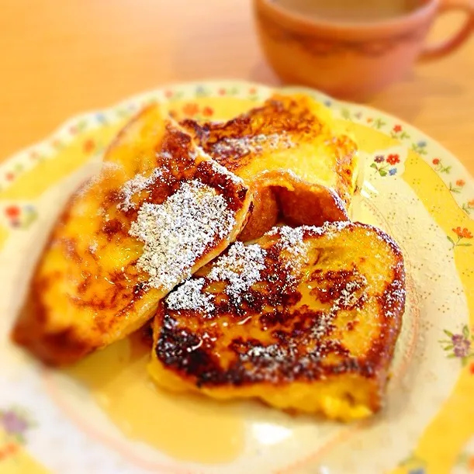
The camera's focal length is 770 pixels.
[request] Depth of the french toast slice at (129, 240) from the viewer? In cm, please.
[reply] 31.2 centimeters
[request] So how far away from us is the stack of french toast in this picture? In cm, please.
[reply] 31.2 centimeters
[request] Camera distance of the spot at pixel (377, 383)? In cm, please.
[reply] 27.5 centimeters
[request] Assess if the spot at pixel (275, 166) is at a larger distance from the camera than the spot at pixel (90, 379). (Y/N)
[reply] Y
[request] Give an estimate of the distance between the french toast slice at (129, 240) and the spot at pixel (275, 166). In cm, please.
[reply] 7.4 centimeters
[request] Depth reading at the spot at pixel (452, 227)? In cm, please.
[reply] 32.8 centimeters
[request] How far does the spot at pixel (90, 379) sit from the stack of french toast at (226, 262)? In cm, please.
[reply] 7.1 centimeters
